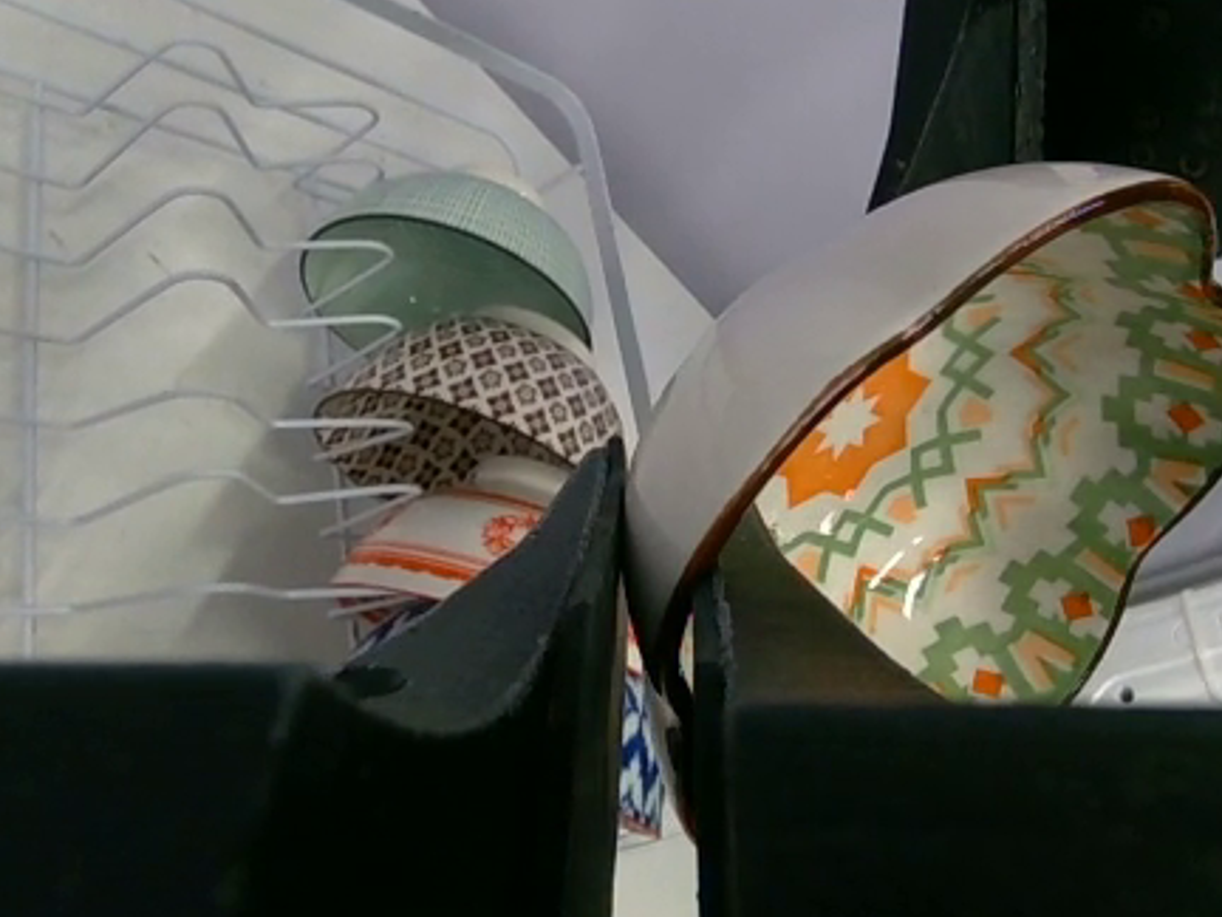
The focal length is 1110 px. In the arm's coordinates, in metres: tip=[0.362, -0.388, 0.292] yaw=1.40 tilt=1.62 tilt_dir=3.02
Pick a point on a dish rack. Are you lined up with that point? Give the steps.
Dish rack: at (80, 157)
Spot straight below the gripper: (670, 481)
Gap right in the picture ≈ -0.064 m
Gap up in the picture ≈ 0.245 m
Picture right, in the arm's axes = (cos(yaw), sin(yaw)) = (cos(1.40), sin(1.40)) = (0.170, 0.985)
Picture up, in the arm's axes = (-sin(yaw), cos(yaw)) = (-0.985, 0.170)
Move = gap right × picture right + gap up × picture up = -0.064 × (0.170, 0.985) + 0.245 × (-0.985, 0.170) = (-0.252, -0.021) m
New position = tip + move = (0.362, -0.388) + (-0.252, -0.021) = (0.110, -0.409) m
Distance to move = √((-0.252)² + (-0.021)²) = 0.253 m
Lined up (within 0.02 m)? 0.253 ≥ 0.02, so no
